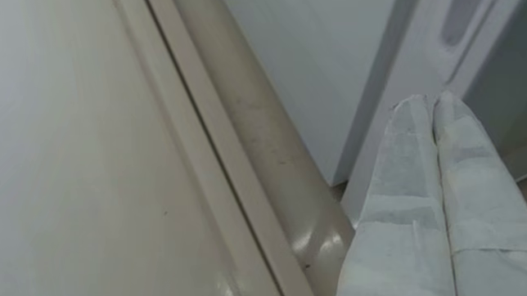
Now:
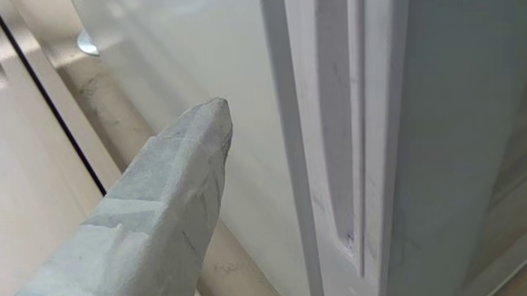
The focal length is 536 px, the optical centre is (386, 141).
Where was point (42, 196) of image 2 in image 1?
out of view
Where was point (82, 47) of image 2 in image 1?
out of view
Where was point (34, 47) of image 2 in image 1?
out of view
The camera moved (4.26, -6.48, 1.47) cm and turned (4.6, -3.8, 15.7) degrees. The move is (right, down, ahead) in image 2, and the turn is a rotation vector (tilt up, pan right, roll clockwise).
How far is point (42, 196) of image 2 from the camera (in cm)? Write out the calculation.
Same point in image 1: out of view, so can't triangulate
Depth by eye ≈ 43.6 cm
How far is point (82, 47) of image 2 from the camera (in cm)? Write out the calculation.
Same point in image 1: out of view, so can't triangulate
Depth by eye ≈ 53.6 cm
